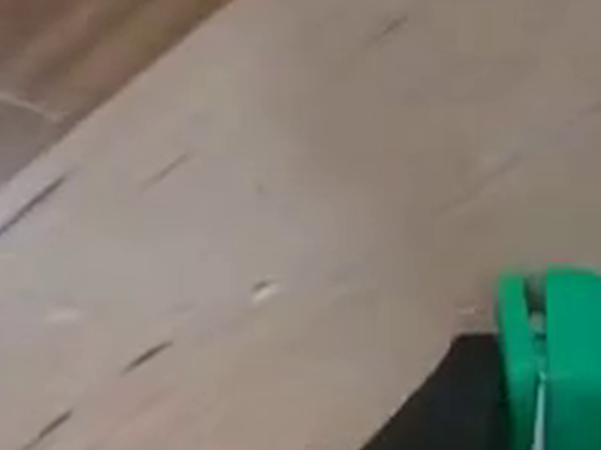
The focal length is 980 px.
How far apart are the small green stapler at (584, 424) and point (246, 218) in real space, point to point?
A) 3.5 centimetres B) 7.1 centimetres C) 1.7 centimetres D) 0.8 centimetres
A

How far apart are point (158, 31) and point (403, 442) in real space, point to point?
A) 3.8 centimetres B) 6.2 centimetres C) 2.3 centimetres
A

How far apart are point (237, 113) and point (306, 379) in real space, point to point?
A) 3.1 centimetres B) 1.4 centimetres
A

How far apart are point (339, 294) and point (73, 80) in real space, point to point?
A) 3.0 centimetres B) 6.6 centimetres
A

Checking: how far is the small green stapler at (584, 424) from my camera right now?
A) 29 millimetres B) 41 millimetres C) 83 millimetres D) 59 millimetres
C

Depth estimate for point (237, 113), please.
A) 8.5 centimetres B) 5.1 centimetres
A

